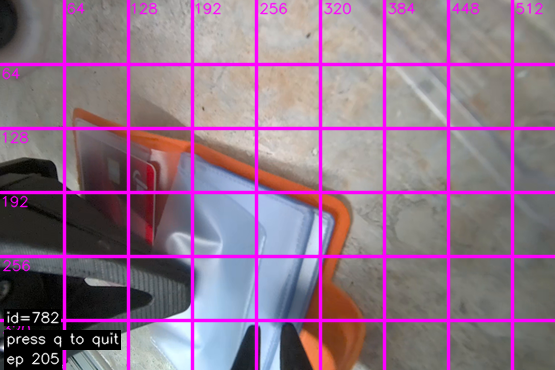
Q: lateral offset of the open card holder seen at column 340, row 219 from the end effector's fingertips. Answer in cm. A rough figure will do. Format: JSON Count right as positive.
{"right_cm": 3}
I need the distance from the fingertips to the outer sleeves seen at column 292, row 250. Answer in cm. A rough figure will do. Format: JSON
{"estimate_cm": 3}
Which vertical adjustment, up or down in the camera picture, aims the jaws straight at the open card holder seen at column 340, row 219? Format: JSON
{"estimate": "up"}
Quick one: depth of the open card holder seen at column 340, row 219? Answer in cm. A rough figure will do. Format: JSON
{"estimate_cm": 9}
